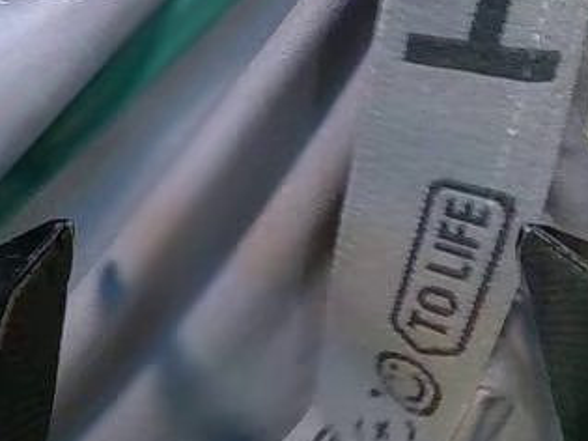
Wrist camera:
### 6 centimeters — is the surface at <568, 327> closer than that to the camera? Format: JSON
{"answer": false}

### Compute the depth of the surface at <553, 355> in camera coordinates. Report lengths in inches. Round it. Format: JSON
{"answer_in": 4}

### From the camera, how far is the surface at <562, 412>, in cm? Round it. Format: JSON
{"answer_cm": 10}

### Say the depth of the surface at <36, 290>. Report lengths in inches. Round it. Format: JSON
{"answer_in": 4}

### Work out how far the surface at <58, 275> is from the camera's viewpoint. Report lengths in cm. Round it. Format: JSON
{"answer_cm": 10}

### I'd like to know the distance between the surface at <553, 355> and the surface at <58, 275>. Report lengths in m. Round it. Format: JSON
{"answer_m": 0.07}

